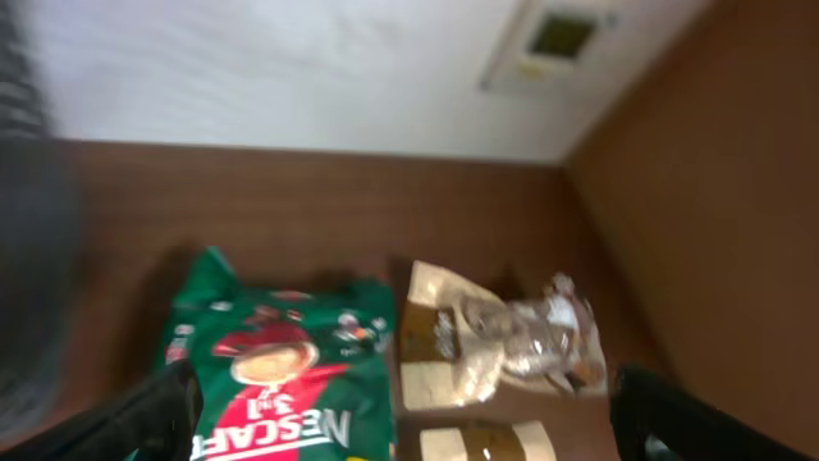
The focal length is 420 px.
Q1. If I wanted my jaws lined up with the pale snack packets at [498, 339], how far would I slide sideways? Roughly is fine. Tell me briefly.
A1. My estimate is 96 millimeters right.

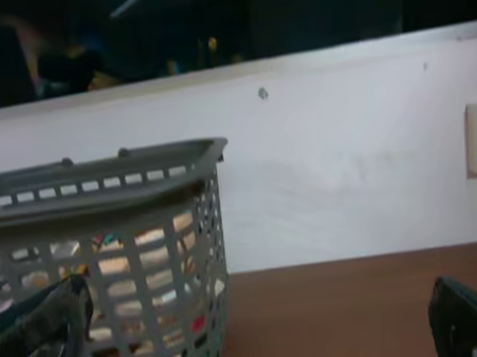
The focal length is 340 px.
Q2. If I wanted my jaws lined up with the basket at [85, 250], how far would I slide sideways? Roughly is fine. Tell me briefly.
A2. My estimate is 149 millimeters left.

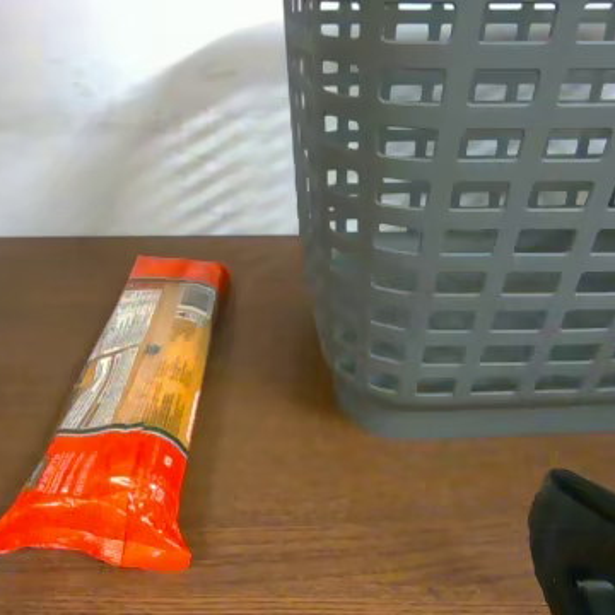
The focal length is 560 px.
Q3. If I wanted my jaws lined up with the orange packet at [127, 410], how far would I slide sideways? Roughly is fine. Tell me briefly.
A3. My estimate is 75 millimeters left.

